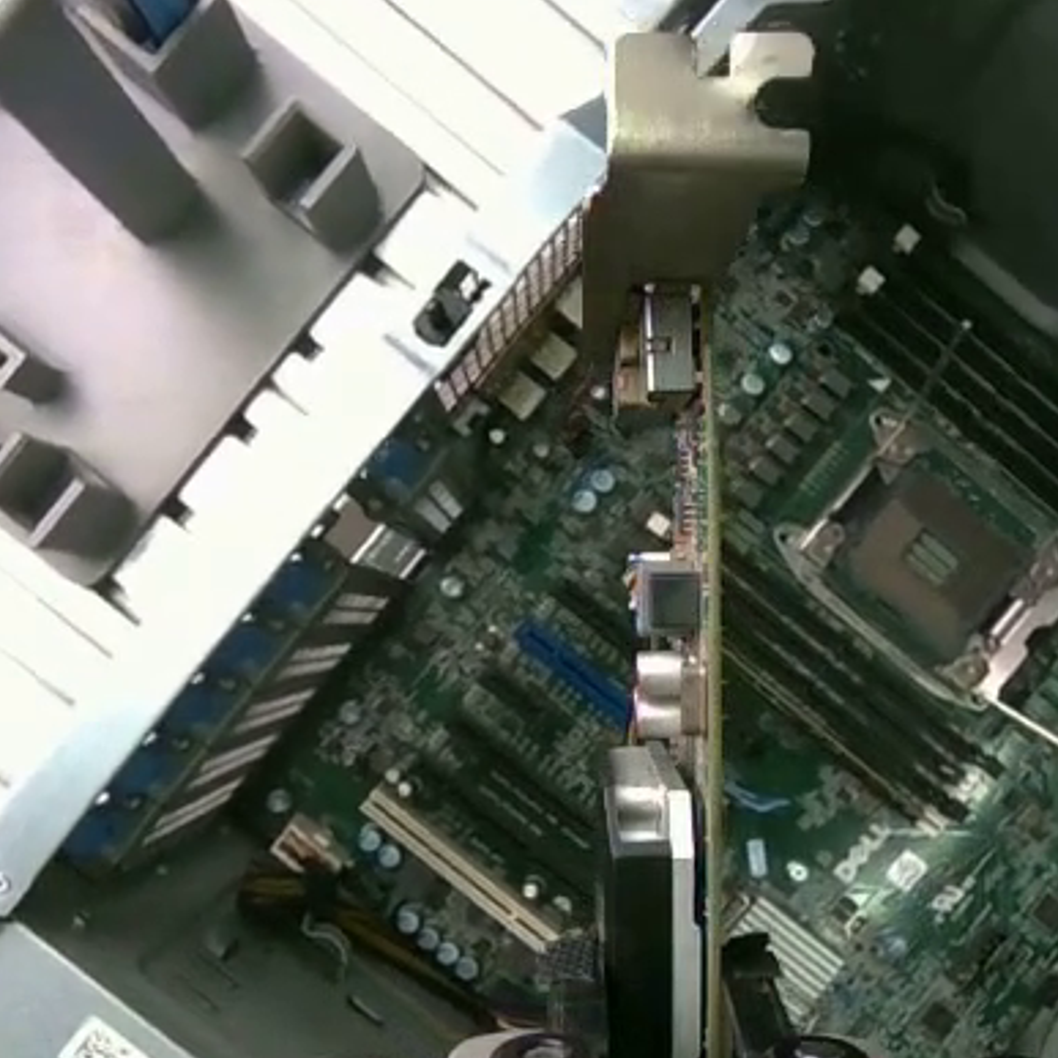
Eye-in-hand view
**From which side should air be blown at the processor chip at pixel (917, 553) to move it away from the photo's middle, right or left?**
left

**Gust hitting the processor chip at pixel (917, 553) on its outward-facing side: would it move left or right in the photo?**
left

